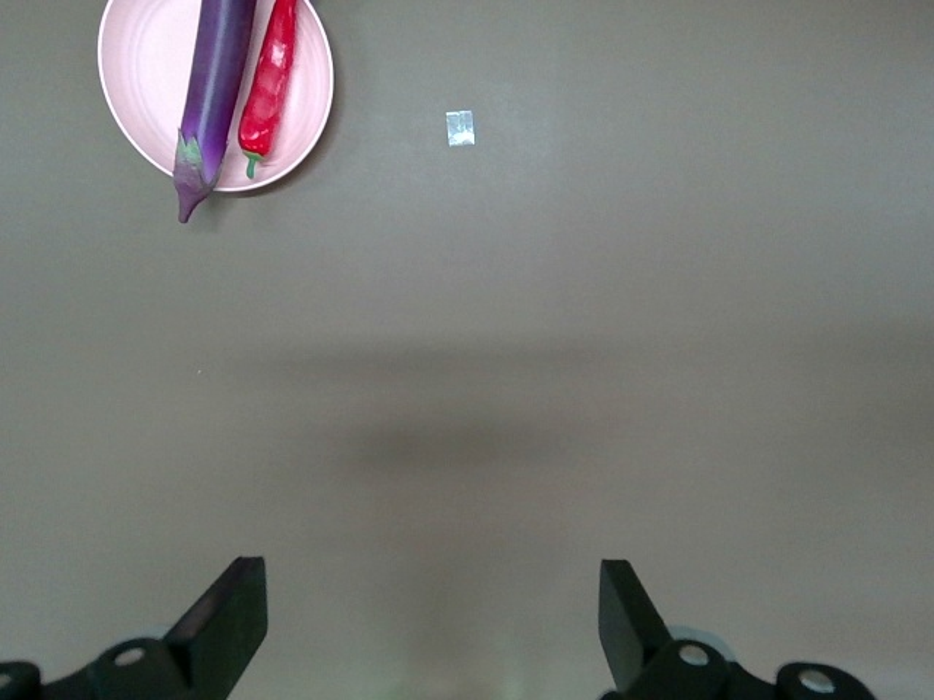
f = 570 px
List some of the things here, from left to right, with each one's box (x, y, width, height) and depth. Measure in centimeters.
- pink plate: [98, 0, 236, 191]; 49.4 cm
- purple eggplant: [172, 0, 85, 223]; 45.0 cm
- red chili pepper: [238, 0, 58, 178]; 48.9 cm
- small silver square: [447, 111, 27, 36]; 52.6 cm

